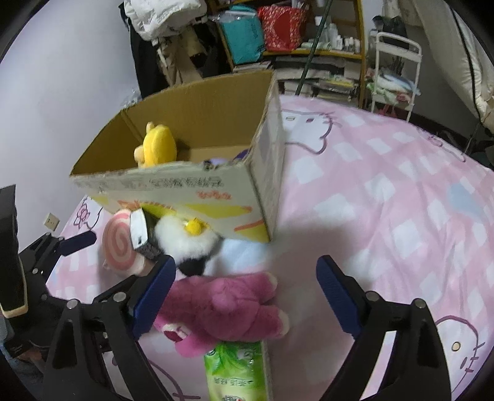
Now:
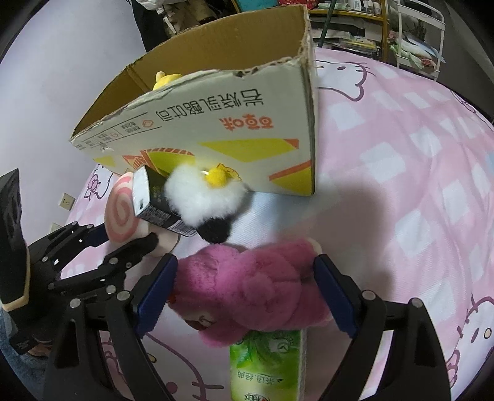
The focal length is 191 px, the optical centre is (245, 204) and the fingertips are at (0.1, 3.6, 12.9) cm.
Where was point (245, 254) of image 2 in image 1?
[216, 280]
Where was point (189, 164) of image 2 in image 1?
[172, 216]
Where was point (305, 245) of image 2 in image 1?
[263, 276]
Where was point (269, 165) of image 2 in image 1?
[232, 221]
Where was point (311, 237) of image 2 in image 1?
[269, 272]
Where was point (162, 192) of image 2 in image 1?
[154, 233]
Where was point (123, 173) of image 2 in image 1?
[114, 211]
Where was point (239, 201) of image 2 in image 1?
[211, 246]
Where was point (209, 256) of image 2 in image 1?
[187, 282]
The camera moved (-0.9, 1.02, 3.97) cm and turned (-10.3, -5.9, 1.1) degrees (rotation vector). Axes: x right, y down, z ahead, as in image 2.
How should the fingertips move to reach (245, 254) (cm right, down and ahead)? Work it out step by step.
Match in image 1: (216, 280)
Lens distortion: too large to triangulate
Depth ~ 9.9 cm
Right of the camera = (x - centre x) * depth / focal length = (245 - 245) * 9.9 / 191 = 0.0 cm
Down from the camera = (y - centre y) * depth / focal length = (254 - 204) * 9.9 / 191 = 2.6 cm
From the fingertips = (right, down, depth) - fingertips = (0.0, 2.6, 9.9) - (0.1, 3.6, 12.9) = (-0.1, -1.0, -3.0) cm
Is that point where the fingertips would close? maybe
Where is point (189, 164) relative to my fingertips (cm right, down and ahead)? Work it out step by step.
Match in image 1: (172, 216)
Lens distortion: too large to triangulate
Depth ~ 12.8 cm
Right of the camera ~ -4.0 cm
Down from the camera ~ -2.8 cm
From the fingertips = (right, down, depth) - fingertips = (-4.0, -2.8, 12.8) - (0.1, 3.6, 12.9) = (-4.1, -6.4, -0.1) cm
Is that point where the fingertips would close? no
